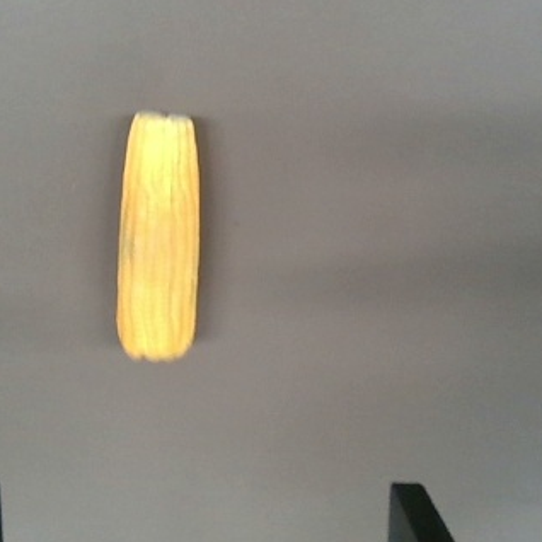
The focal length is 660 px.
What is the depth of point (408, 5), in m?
0.390
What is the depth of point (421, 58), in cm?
40.1
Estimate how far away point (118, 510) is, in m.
0.514
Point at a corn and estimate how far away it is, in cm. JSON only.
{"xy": [159, 217], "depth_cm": 38.5}
